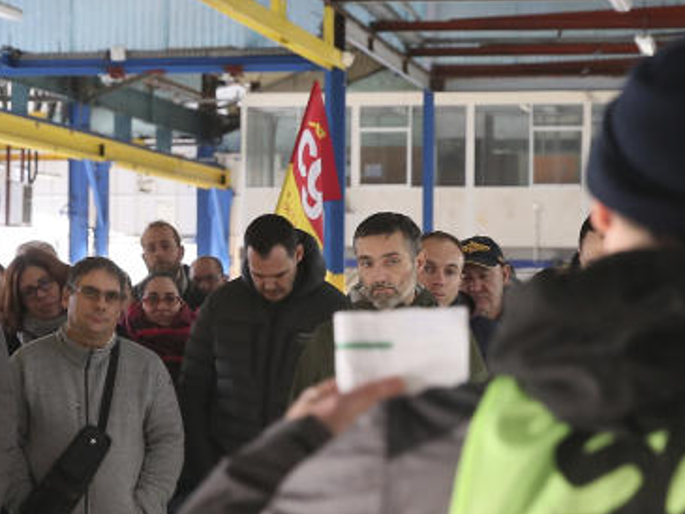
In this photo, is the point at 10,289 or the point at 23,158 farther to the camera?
the point at 23,158

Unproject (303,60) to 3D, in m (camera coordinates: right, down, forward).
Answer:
(-0.33, -1.60, 15.01)

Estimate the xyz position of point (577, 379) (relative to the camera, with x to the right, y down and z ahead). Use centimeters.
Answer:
(17, 9, 130)

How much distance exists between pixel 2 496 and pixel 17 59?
13.2 m

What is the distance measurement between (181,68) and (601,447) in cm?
1650

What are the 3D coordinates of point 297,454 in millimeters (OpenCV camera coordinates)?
(-36, 160, 1466)

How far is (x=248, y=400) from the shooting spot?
18.5 ft

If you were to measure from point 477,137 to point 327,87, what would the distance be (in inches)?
481

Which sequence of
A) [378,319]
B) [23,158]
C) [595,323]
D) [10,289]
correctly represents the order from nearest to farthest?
[595,323]
[378,319]
[10,289]
[23,158]

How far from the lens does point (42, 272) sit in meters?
7.08

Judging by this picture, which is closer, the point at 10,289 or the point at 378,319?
the point at 378,319

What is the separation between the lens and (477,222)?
27.4 m

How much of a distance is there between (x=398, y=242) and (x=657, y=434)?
3.99 meters

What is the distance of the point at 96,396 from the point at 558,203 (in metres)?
21.9

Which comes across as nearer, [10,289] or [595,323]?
[595,323]

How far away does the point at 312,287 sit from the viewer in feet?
18.9

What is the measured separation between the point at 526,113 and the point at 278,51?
11183mm

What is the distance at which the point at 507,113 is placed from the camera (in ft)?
90.0

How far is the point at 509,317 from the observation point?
54.3 inches

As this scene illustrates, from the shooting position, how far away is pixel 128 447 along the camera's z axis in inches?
222

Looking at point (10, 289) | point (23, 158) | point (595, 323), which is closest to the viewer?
point (595, 323)

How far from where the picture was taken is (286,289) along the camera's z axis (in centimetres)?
569

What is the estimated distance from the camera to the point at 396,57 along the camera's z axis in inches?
647
